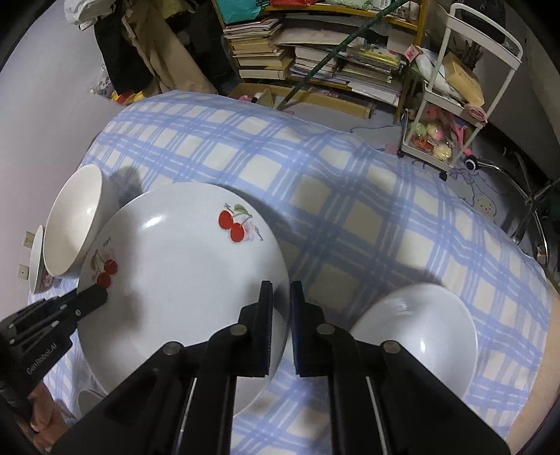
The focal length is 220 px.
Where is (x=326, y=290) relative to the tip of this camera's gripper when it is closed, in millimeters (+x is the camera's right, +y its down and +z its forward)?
(33, 6, 23)

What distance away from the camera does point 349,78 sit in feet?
1.997

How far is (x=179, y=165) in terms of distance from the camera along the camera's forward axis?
20.9cm

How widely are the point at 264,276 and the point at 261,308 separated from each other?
0.145 ft

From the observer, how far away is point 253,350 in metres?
0.071

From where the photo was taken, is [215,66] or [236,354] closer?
[236,354]

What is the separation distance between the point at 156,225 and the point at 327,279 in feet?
0.500

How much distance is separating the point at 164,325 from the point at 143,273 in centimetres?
5.2

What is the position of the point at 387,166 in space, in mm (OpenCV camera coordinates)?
(109, -66, 191)

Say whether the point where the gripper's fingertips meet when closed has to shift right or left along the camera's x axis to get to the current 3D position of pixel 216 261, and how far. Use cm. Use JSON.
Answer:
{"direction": "left", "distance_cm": 5.0}

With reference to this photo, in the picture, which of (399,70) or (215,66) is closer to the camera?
(399,70)

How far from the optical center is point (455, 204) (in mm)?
165

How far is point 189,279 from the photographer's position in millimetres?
158

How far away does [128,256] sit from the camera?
0.534ft

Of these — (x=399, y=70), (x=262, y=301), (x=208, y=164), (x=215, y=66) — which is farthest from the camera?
(x=215, y=66)

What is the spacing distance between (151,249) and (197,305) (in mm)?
70

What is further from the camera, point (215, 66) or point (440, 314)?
point (215, 66)

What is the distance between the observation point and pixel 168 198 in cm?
16.8

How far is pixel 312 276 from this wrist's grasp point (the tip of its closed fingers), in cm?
3.7

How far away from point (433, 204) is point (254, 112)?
0.741ft

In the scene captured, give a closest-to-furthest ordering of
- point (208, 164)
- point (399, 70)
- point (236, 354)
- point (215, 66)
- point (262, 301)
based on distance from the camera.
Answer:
point (236, 354) → point (262, 301) → point (208, 164) → point (399, 70) → point (215, 66)

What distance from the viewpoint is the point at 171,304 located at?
151 millimetres

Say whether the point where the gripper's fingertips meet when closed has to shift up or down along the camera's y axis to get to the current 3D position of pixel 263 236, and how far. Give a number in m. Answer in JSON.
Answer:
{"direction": "up", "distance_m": 0.034}

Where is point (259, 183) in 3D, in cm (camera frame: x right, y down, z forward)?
(-1.8, -4.2, 18.4)

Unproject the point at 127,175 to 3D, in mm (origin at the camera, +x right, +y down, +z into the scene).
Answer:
(-200, -75, 226)

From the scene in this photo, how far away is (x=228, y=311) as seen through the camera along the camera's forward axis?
0.142 metres

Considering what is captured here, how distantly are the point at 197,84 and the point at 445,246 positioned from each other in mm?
1019
